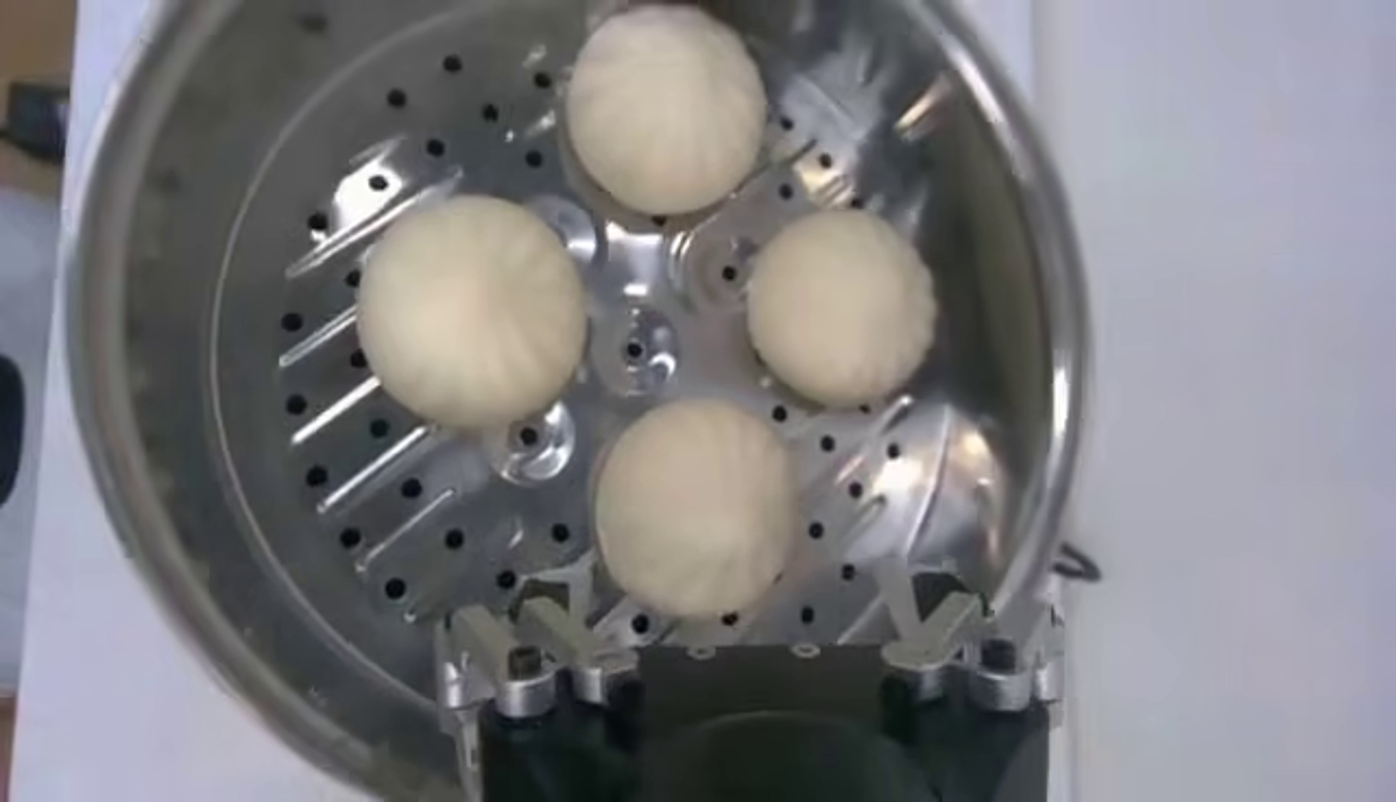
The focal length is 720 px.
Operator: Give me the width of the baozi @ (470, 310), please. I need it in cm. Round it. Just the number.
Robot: 7
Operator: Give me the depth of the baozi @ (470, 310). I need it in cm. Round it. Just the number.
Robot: 22
